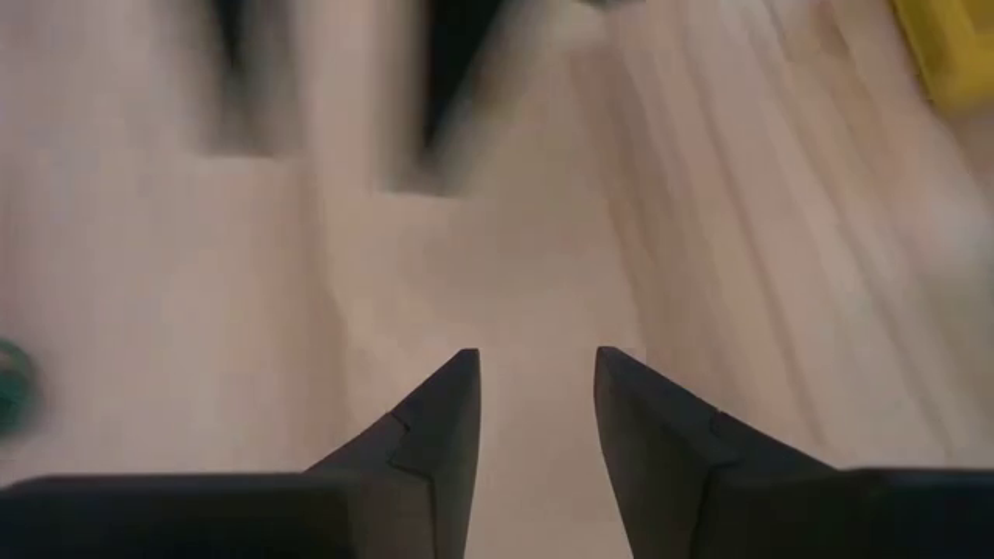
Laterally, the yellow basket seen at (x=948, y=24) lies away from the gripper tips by fifteen centimetres to the right.
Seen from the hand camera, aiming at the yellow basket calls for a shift up.
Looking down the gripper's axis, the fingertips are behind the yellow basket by eleven centimetres.
